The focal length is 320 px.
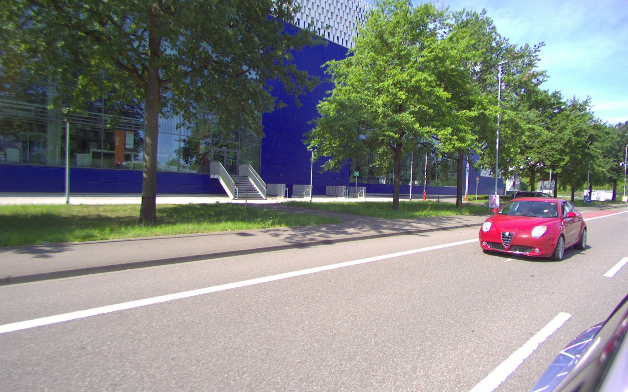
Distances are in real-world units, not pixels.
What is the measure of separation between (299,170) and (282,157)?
2497 mm

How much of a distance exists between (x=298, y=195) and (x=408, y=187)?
103 ft

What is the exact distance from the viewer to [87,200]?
735 inches

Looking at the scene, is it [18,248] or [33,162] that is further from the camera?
[33,162]

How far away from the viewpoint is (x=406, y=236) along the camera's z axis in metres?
10.9

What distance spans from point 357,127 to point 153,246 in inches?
538

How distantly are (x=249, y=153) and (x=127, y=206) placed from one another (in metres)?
26.4

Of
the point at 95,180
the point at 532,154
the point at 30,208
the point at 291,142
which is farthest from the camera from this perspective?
the point at 532,154

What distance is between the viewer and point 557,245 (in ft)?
23.9

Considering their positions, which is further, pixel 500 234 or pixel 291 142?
pixel 291 142

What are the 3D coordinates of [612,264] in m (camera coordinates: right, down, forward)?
(6.61, 1.51, 7.09)

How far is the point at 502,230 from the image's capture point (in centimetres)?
779

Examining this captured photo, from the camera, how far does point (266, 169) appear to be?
1246 inches

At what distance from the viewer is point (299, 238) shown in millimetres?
9191

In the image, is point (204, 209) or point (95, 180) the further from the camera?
point (95, 180)

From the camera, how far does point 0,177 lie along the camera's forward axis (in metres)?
19.7

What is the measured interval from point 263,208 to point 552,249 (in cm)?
1309

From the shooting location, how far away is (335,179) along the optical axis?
3766 cm

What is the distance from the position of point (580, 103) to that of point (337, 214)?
47.9 metres

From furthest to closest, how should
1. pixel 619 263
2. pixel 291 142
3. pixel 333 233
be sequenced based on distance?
1. pixel 291 142
2. pixel 333 233
3. pixel 619 263

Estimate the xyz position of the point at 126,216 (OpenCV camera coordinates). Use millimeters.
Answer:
(-8038, 1018, 14235)

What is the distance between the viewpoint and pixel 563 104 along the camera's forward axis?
38.2m

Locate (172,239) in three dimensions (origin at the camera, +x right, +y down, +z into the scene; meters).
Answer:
(-3.52, 1.18, 8.32)
